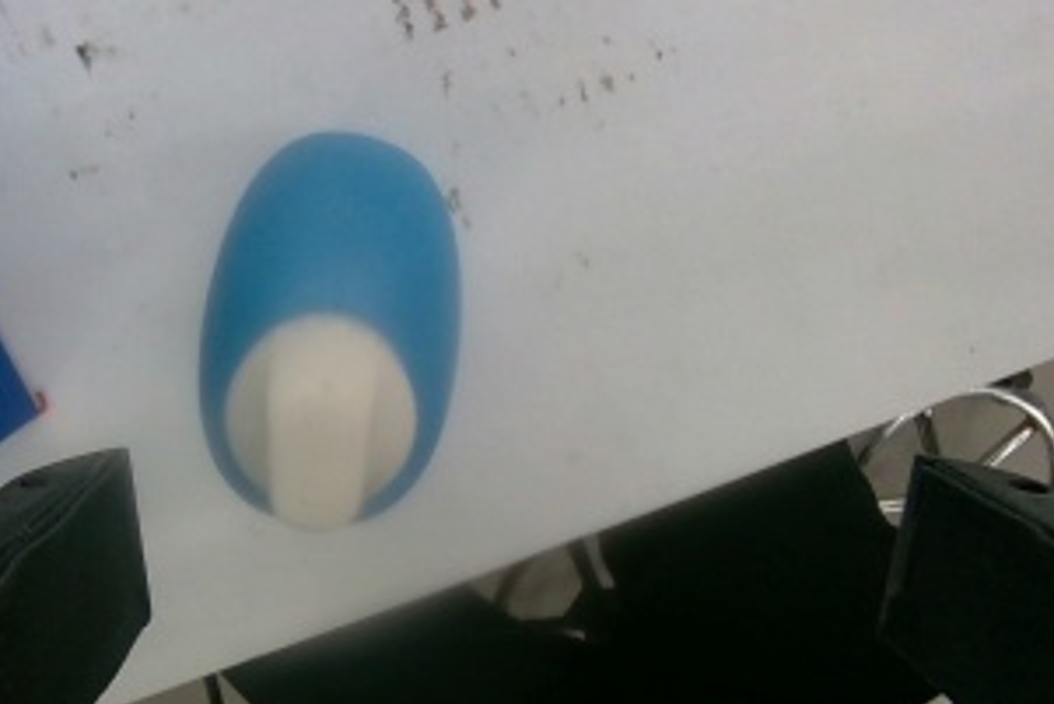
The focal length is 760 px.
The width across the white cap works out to 3.3 centimetres.
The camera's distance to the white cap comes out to 12.4 centimetres.
